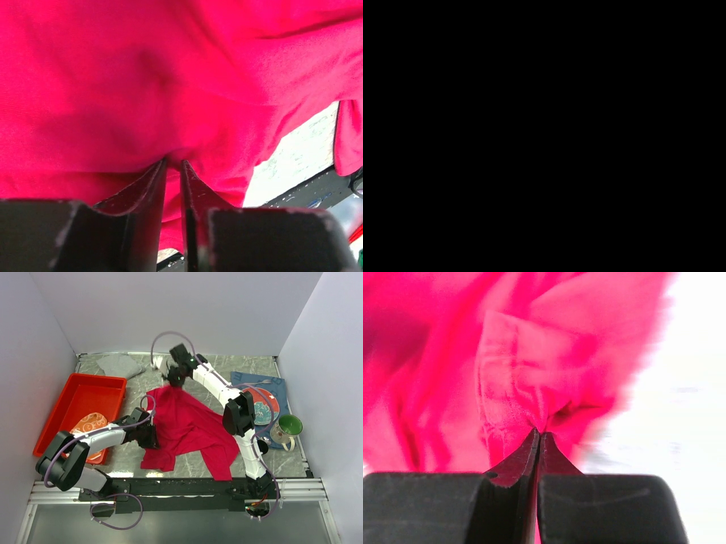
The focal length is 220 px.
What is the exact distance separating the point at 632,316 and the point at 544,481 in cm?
18.0

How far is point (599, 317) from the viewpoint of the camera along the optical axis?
0.586ft

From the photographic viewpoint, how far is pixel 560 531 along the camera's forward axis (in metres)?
0.029

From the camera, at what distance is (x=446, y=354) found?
7.79 inches

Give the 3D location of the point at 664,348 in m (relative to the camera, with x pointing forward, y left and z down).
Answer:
(0.188, -0.098, -0.050)

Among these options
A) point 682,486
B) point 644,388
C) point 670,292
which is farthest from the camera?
point 682,486

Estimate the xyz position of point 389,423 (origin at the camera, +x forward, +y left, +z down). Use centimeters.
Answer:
(20.7, 15.0, 1.5)

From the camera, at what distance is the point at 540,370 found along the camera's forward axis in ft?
0.603

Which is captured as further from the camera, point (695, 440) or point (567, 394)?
point (695, 440)

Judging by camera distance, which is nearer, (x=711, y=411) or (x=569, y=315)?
(x=569, y=315)

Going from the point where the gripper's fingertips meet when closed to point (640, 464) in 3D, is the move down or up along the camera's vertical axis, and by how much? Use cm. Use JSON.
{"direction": "down", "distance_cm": 4.2}

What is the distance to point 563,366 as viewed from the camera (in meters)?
0.185

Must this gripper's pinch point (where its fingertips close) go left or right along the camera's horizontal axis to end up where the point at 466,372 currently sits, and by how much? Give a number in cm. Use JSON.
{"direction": "left", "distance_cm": 7.0}

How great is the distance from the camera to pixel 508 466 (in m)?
0.083

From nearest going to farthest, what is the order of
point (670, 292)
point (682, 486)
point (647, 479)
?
point (647, 479)
point (670, 292)
point (682, 486)

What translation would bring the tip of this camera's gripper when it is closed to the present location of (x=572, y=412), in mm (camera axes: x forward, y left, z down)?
(48, -27, -14)

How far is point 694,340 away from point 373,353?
10.90 inches

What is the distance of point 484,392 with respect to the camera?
191mm

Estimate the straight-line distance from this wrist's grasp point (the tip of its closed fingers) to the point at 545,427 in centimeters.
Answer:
4.2

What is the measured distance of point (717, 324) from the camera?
7.03 inches

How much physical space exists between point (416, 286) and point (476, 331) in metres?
0.055

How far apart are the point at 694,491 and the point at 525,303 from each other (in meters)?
0.257

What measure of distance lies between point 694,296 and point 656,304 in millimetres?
29

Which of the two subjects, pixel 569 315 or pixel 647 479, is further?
pixel 569 315

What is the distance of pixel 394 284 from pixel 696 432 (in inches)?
11.66

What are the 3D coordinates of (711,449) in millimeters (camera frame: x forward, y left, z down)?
(221, -163, 42)

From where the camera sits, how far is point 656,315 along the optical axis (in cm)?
17.8
